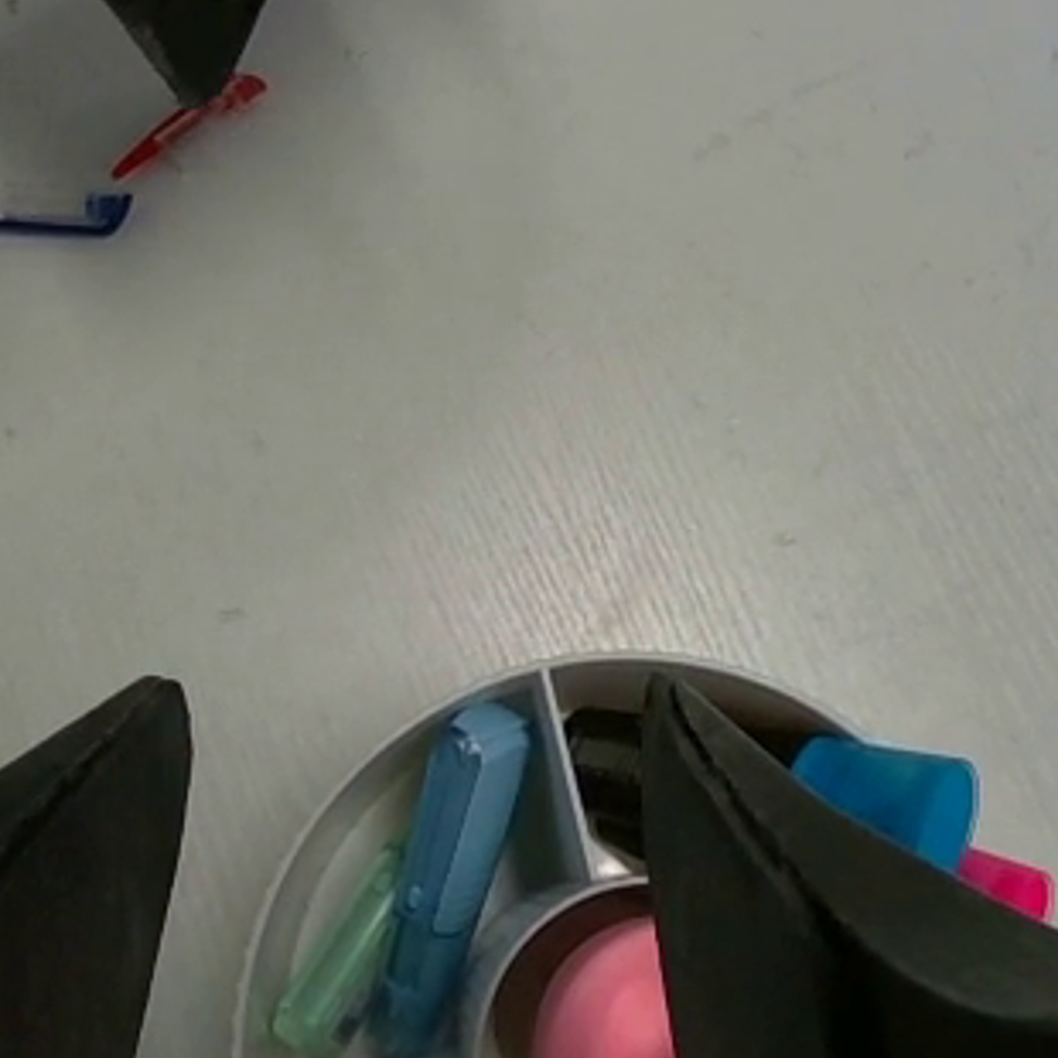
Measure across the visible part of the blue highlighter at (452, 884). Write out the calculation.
Real size ≈ 1.8 cm
Opposite edges: (405, 872), (487, 894)
Size in the image = √((487 − 405)² + (894 − 872)²) = 85 px
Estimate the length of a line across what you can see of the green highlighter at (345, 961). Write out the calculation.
Real size ≈ 4.7 cm
Opposite edges: (300, 1053), (402, 848)
Size in the image = √((402 − 300)² + (1053 − 848)²) = 229 px
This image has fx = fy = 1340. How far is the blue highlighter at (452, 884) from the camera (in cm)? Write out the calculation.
Depth = focal length × real size ÷ size in the image = 1340 × 1.8 ÷ 85 = 28.4 cm
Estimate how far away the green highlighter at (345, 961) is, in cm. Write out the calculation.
Depth = focal length × real size ÷ size in the image = 1340 × 4.7 ÷ 229 = 27.5 cm
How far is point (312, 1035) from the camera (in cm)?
27.5
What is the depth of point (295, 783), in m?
0.35
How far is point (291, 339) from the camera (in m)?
0.38
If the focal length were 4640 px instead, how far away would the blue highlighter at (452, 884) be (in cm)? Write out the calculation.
Depth = focal length × real size ÷ size in the image = 4640 × 1.8 ÷ 85 = 98.3 cm
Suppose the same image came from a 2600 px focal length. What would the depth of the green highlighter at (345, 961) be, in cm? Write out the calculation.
Depth = focal length × real size ÷ size in the image = 2600 × 4.7 ÷ 229 = 53.4 cm
